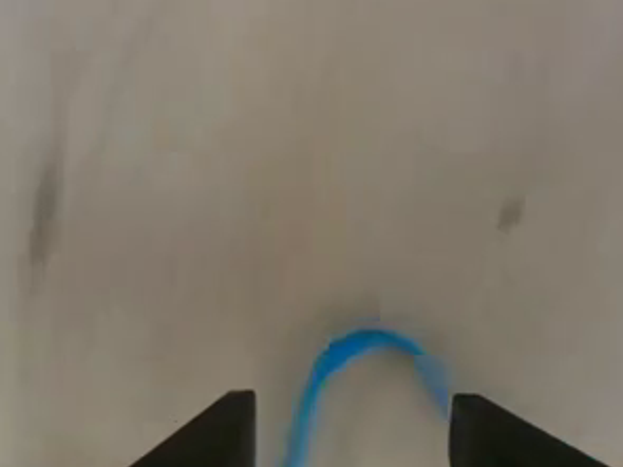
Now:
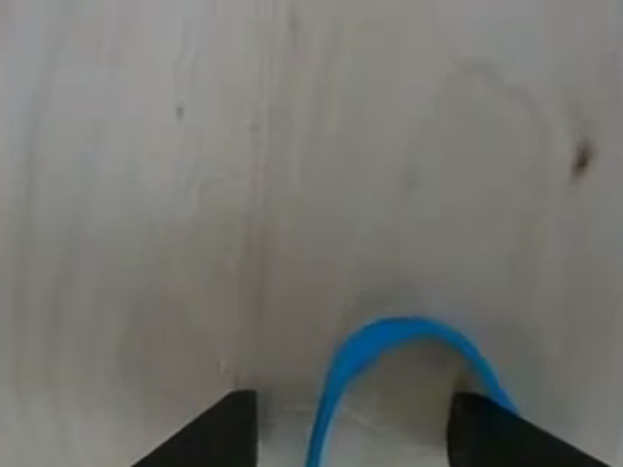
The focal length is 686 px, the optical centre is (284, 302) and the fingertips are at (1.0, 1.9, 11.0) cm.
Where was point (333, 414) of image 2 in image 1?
[311, 407]
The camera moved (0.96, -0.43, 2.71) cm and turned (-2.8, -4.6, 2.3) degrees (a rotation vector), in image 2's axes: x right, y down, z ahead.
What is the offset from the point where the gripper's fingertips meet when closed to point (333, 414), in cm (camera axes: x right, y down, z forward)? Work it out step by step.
Match in image 1: (311, 407)
Lens distortion: small
Corrected for the turn = (311, 407) rotated by (2.8, 4.6, -2.3) degrees = (370, 371)
Shift in y = 371 - 414 = -43 px
Pixels from centre = 371 - 302 = 69 px
Depth = (focal length * move down - pixels from centre * move ahead) / shift = (686 * (-0.43) - 69 * 2.71) / (-43) = (-294.98 - 186.99) / (-43) = -481.97 / (-43) = 11.2 cm
Right of the camera = (x - centre x) * depth / focal length = (333 - 284) * 11.2 / 686 = 0.8 cm
Down from the camera = (y - centre y) * depth / focal length = (414 - 302) * 11.2 / 686 = 1.8 cm
From the fingertips = (right, down, depth) - fingertips = (0.8, 1.8, 11.2) - (1.0, 1.9, 11.0) = (-0.2, -0.1, 0.2) cm
Between the fingers? yes
